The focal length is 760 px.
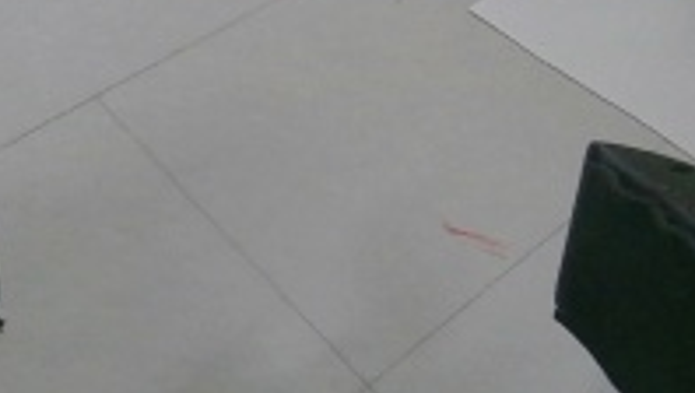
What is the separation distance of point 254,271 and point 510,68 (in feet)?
0.28

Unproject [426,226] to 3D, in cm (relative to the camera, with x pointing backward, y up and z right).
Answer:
(-16.4, -0.6, 1.6)

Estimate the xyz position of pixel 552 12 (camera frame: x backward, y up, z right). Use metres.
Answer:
(-0.211, 0.047, 0.052)

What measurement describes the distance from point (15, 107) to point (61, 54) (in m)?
0.02

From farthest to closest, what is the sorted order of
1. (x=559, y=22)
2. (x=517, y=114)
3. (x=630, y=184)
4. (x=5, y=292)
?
(x=559, y=22)
(x=517, y=114)
(x=5, y=292)
(x=630, y=184)

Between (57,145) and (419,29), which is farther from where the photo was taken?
(419,29)

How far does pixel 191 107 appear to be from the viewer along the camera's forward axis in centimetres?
17.5

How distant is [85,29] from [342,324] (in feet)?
0.33

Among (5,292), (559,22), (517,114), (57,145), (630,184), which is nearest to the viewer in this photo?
(630,184)

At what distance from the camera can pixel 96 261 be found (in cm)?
14.7

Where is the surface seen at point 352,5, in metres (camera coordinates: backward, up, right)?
(-0.203, 0.049, 0.000)

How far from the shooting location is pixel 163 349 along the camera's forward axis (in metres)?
0.14

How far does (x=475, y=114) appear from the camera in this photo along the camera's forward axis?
185 millimetres

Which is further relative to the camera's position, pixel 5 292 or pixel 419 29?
pixel 419 29

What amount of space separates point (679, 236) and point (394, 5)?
0.476 feet

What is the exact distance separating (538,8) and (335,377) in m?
0.12

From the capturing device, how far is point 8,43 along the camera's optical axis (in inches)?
7.05

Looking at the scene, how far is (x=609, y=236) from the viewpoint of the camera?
0.08 m

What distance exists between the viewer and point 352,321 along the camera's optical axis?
0.484 feet

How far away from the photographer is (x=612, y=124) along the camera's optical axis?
189 millimetres

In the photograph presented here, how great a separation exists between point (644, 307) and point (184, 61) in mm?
134

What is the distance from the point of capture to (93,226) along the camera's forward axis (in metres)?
0.15
